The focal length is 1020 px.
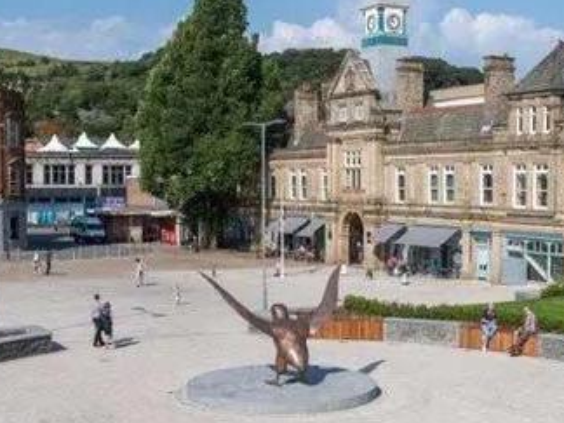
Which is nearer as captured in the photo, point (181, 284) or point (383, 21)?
point (181, 284)

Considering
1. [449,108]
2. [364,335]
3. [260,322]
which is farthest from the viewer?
[449,108]

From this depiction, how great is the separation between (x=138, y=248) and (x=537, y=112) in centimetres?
3410

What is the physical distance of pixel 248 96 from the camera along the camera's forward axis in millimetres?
67582

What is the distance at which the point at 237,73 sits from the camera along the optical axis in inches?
2618

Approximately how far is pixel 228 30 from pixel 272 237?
14.0 meters

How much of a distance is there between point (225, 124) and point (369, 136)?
448 inches

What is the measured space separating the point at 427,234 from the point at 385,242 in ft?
12.0

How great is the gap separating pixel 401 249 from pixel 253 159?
1418 cm

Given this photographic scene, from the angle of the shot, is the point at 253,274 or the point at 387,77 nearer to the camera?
the point at 253,274

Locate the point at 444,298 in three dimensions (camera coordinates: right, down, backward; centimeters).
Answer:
(711, 379, -4417)

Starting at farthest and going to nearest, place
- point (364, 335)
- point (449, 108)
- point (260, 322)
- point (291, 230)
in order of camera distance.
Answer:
1. point (291, 230)
2. point (449, 108)
3. point (364, 335)
4. point (260, 322)

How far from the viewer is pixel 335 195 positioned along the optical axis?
207 ft

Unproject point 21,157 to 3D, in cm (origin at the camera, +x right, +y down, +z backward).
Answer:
(-1802, -371, -7196)

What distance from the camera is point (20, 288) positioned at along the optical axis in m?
49.1

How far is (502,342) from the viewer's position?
101 feet

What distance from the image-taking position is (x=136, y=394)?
975 inches

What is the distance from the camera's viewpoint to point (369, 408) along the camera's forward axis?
76.3 feet

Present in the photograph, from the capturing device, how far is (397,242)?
5637cm

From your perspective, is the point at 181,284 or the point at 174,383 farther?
the point at 181,284

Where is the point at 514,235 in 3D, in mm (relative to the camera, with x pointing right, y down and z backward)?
(11334, 1184, -49373)

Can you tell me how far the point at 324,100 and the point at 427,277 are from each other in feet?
70.9

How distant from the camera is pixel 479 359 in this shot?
29.4 m
